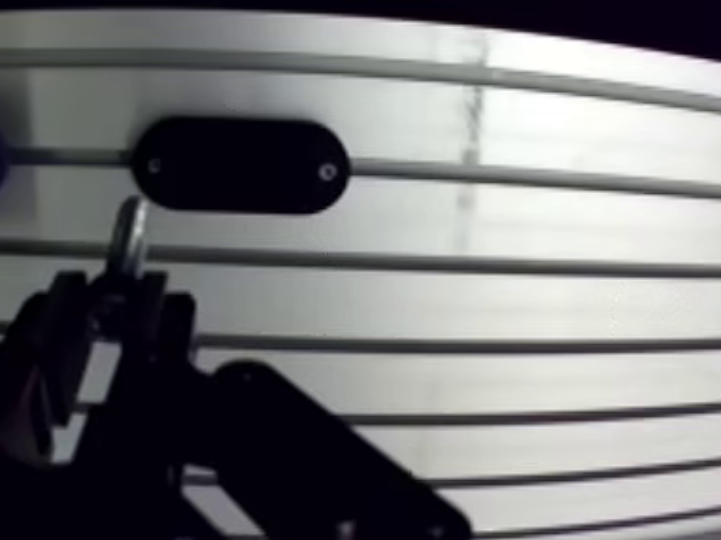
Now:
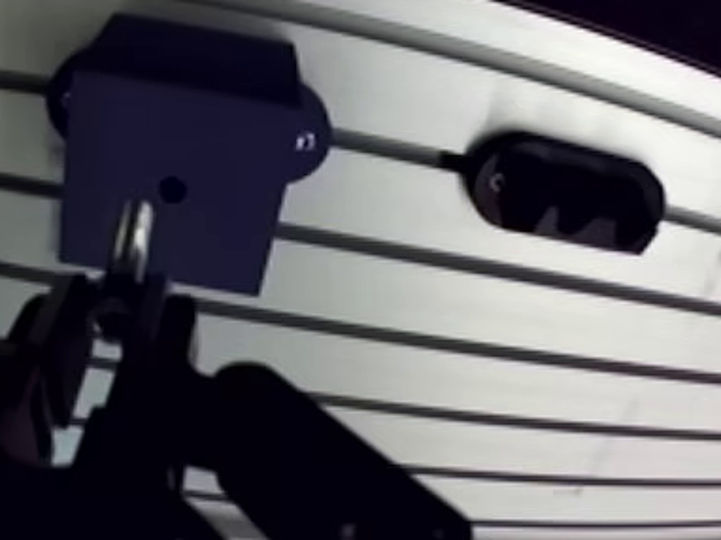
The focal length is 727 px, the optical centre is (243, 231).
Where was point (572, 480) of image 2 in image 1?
hidden
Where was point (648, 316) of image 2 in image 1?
[399, 284]
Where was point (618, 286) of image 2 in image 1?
[343, 255]
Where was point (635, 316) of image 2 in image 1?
[383, 286]
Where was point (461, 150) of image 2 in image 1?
[123, 145]
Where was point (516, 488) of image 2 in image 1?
hidden
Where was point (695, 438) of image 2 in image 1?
[540, 423]
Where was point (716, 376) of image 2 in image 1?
[530, 345]
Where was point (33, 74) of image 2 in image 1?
out of view
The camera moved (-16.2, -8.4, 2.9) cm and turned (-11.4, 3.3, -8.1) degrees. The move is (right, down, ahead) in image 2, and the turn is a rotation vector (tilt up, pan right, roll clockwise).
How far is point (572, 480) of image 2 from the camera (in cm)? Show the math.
Match in image 1: hidden, so can't triangulate
Depth ≈ 42.8 cm
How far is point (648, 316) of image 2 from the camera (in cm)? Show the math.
Match in image 1: (399, 284)
Lens distortion: too large to triangulate
Depth ≈ 35.2 cm
